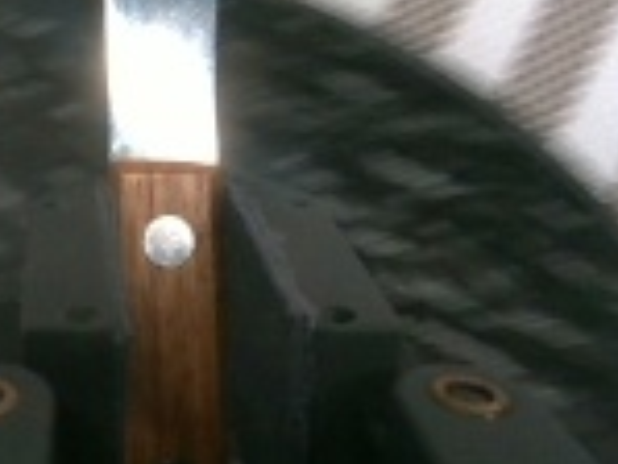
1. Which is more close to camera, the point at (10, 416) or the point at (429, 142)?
the point at (10, 416)
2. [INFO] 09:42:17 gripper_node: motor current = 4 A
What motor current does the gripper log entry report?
4 A
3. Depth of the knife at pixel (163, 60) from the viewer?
around 9.8 cm
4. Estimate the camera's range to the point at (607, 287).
around 13.4 cm
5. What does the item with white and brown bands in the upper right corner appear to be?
A striped cloth
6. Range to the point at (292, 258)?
around 8.7 cm
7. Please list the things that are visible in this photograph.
The photograph shows a wooden-handled utensil with a shiny metal blade, dark gripper jaws, a dark surface with a curved edge, and a striped cloth.
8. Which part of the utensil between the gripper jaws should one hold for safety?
The wooden handle
